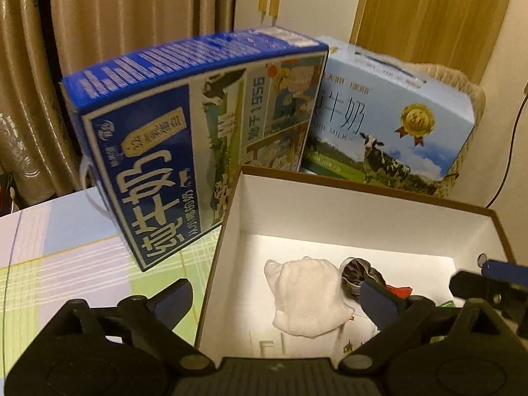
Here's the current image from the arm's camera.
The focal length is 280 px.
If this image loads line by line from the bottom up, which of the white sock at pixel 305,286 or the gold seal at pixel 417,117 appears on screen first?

the white sock

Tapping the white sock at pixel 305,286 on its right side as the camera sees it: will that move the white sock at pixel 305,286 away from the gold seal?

yes

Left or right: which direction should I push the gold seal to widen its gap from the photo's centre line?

right

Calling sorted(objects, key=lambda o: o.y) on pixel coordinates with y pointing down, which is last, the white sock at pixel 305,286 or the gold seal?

the white sock

